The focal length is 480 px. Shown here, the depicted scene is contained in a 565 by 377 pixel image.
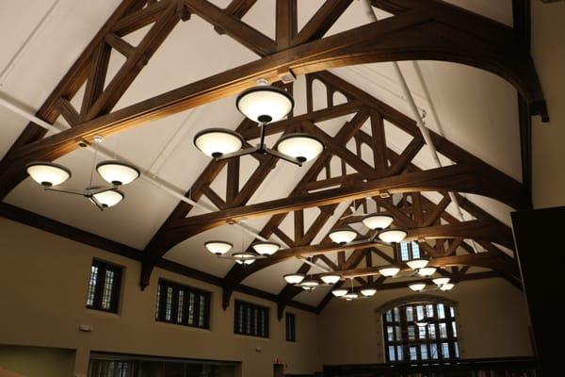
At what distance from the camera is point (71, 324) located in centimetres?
780

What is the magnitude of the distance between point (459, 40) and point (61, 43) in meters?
5.08

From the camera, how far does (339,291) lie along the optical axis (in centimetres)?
1153

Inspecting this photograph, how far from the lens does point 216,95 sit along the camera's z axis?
190 inches

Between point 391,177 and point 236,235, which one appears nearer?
point 391,177

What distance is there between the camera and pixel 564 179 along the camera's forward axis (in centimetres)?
360

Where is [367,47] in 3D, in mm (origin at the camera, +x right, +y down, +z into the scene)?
(731, -1208, 4109)

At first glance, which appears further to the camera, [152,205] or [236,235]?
[236,235]

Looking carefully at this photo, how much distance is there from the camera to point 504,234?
27.7 ft

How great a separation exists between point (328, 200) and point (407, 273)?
820 centimetres

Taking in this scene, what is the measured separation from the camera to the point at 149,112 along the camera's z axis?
516cm

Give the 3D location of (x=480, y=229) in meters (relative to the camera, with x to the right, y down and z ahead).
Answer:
(3.54, 0.73, 8.56)

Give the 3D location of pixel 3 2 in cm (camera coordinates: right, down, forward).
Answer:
(-329, -219, 564)

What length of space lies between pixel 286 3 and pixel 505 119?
8.00 ft

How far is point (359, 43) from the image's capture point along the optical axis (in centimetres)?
414

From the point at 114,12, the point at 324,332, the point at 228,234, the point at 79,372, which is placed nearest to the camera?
the point at 114,12

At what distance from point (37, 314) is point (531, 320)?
7194mm

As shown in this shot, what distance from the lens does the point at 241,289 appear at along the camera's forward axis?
12.6m

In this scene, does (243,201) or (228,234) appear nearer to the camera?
(243,201)

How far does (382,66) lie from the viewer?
6.46 meters

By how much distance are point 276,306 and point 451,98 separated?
33.1 ft

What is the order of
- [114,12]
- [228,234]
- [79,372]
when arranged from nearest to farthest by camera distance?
[114,12], [79,372], [228,234]

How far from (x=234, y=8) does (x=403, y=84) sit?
207 centimetres
